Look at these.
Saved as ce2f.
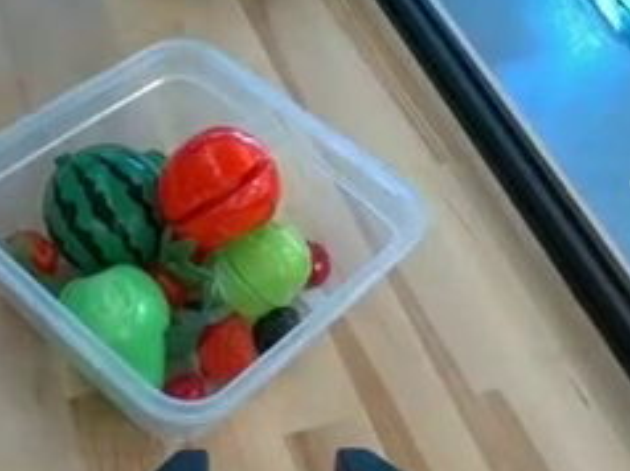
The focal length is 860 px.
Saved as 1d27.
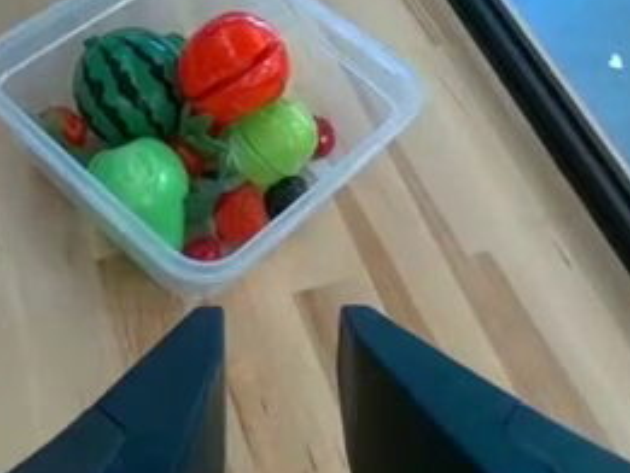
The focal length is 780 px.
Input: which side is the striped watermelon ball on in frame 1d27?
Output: left
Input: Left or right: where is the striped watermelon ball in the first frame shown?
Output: left
